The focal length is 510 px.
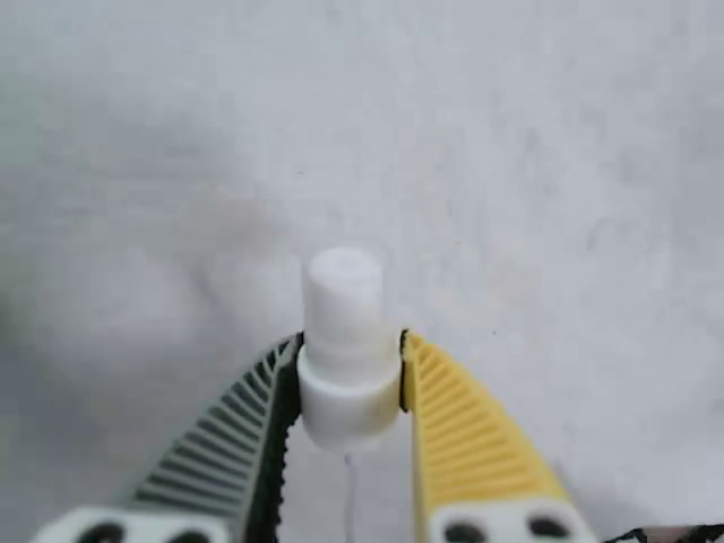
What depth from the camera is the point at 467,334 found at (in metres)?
0.180

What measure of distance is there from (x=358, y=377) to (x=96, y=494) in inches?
5.84

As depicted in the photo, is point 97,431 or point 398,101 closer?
point 398,101

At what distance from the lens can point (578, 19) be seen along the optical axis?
0.428 ft

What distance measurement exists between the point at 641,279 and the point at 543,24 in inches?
3.73

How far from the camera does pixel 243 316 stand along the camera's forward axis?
16.6 cm

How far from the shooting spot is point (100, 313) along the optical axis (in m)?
0.160

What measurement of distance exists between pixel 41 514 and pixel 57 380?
2.83 inches

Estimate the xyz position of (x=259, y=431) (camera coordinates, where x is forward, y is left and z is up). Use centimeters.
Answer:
(9.5, 1.9, -2.9)

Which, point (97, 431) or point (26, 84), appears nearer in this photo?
point (26, 84)

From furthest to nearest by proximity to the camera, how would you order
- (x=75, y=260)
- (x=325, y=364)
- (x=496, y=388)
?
(x=496, y=388), (x=75, y=260), (x=325, y=364)

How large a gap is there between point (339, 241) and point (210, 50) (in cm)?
6.2

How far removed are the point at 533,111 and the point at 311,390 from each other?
0.316 feet

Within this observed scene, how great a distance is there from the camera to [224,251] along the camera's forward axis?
15.4 cm

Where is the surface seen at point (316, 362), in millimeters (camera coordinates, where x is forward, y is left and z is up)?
(114, 11, -20)

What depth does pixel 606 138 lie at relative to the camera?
149 millimetres

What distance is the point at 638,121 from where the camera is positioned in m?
0.147

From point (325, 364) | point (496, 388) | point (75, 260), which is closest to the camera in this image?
point (325, 364)

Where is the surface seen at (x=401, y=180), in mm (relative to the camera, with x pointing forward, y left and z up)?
(148, -11, 27)

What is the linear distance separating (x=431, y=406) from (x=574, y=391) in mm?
118

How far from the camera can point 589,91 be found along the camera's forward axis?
141 millimetres

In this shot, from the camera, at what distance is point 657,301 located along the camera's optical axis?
7.18 inches

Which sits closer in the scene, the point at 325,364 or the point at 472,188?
the point at 325,364
